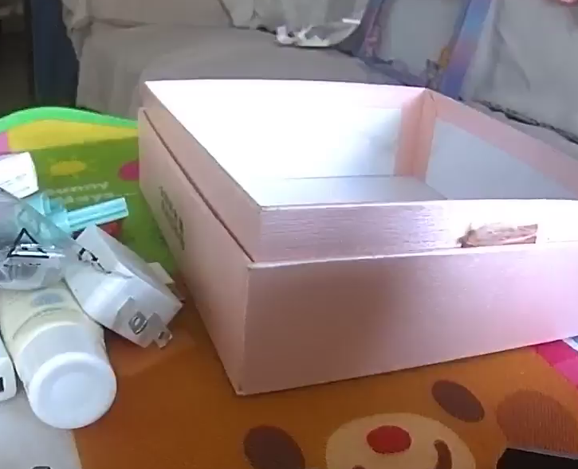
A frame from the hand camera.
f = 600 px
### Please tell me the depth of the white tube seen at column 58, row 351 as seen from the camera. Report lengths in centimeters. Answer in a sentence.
Along the camera's viewing axis, the white tube seen at column 58, row 351 is 16.4 centimetres out.

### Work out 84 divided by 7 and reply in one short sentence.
84 divided by 7 is 12.

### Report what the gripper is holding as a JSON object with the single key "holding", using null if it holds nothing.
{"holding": null}

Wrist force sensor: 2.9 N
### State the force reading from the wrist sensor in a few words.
2.9 N

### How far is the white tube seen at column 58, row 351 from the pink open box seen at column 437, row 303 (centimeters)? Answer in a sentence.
The 3D distance between the white tube seen at column 58, row 351 and the pink open box seen at column 437, row 303 comes to 13.3 centimetres.

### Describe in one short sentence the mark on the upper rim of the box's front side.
It is a rough, brownish torn patch where the surface looks scraped off.

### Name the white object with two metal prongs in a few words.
A charger plug

